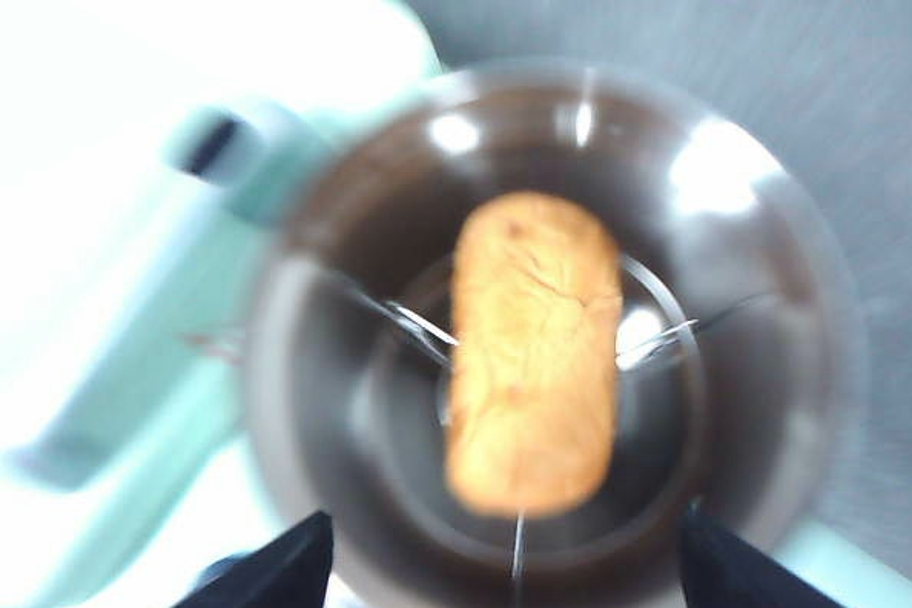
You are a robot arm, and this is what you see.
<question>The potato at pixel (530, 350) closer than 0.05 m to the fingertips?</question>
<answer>No.</answer>
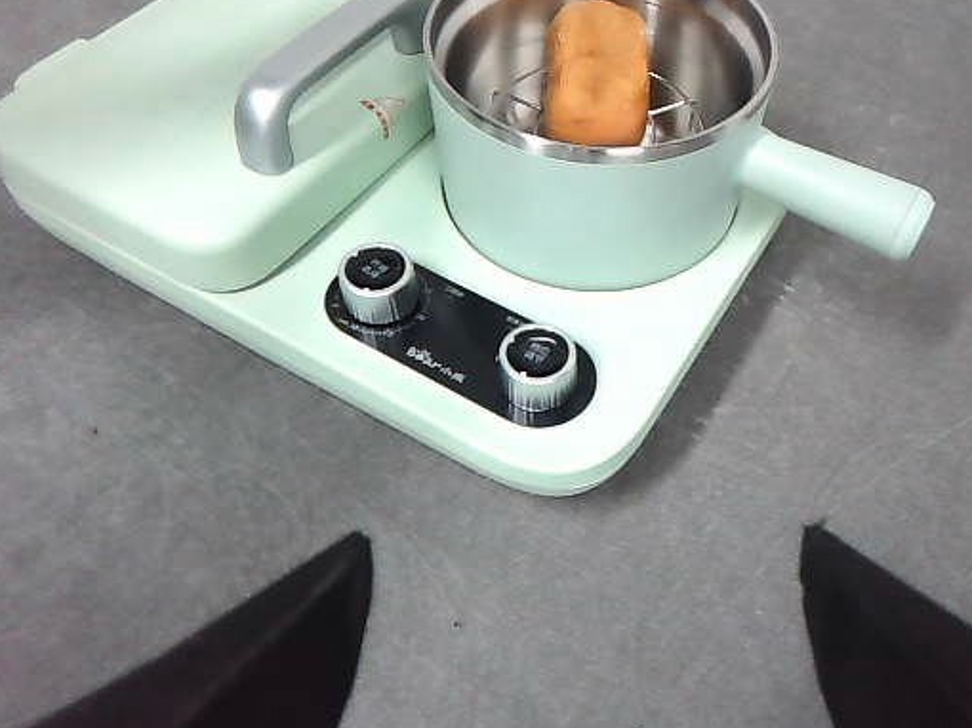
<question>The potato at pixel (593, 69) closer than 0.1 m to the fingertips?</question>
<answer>No.</answer>
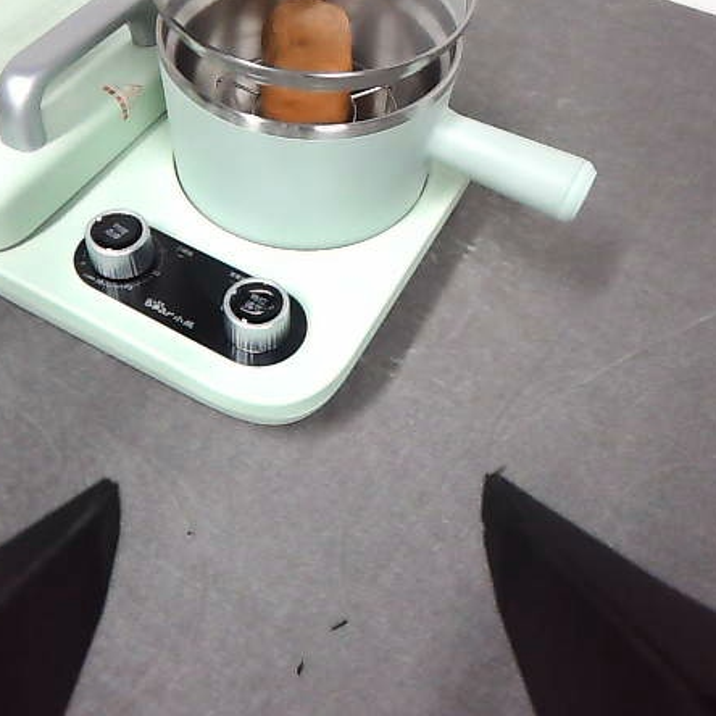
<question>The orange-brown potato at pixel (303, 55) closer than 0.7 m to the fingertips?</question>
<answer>Yes.</answer>
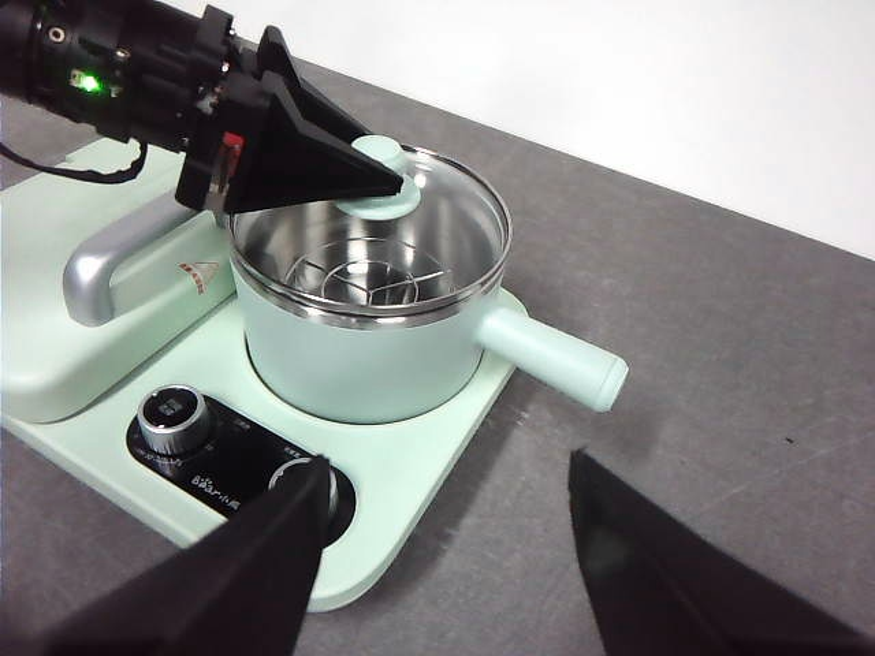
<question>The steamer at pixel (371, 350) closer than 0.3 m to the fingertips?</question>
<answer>Yes.</answer>
